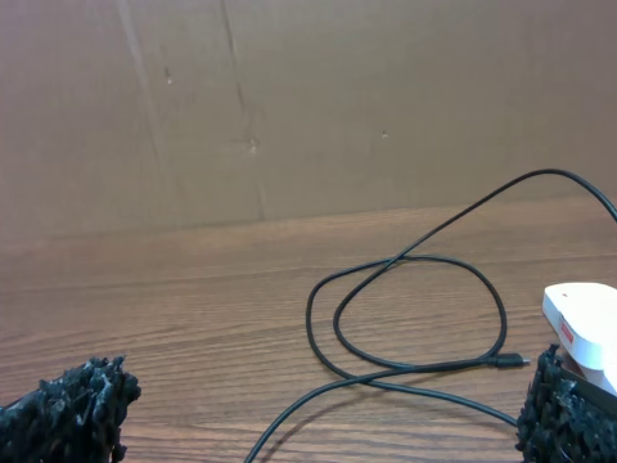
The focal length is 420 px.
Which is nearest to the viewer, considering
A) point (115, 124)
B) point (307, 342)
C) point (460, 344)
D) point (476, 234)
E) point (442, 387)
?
point (442, 387)

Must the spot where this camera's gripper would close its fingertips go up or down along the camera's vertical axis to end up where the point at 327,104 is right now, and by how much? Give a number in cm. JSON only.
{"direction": "up", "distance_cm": 21.0}

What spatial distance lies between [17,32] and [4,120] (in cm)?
13.4

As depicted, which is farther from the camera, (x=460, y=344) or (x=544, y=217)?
(x=544, y=217)

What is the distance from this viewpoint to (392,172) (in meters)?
0.605

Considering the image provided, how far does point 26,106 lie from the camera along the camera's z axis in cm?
63.5

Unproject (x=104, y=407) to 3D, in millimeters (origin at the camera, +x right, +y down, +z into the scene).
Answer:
(-42, 36, 88)

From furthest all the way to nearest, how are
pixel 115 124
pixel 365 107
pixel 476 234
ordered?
pixel 115 124, pixel 365 107, pixel 476 234

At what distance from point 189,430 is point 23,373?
0.673 ft

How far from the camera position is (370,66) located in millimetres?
549

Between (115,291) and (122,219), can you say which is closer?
(115,291)

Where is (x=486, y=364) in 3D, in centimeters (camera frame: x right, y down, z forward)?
(14.3, 10.7, 32.8)

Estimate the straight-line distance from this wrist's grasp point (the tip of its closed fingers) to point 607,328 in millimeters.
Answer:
266

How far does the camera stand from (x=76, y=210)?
700 mm

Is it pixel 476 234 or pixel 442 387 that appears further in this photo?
pixel 476 234

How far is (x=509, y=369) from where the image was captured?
31.9 centimetres

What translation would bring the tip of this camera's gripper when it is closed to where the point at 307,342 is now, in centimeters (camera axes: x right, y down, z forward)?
(-0.5, 6.8, 29.2)

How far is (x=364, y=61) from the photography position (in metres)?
0.547

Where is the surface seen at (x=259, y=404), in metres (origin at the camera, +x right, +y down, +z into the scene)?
(-0.038, 0.136, 0.330)

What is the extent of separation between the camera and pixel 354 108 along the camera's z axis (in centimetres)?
57.5

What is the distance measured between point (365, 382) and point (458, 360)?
0.077 metres

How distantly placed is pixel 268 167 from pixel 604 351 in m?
0.476

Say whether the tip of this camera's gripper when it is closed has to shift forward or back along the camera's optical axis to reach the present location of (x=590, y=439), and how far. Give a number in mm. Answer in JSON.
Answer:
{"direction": "back", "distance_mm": 23}

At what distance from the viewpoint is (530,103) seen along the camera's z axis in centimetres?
54.0

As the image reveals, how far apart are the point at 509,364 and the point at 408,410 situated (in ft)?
0.304

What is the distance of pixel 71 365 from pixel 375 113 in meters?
0.464

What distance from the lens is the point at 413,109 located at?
56.4cm
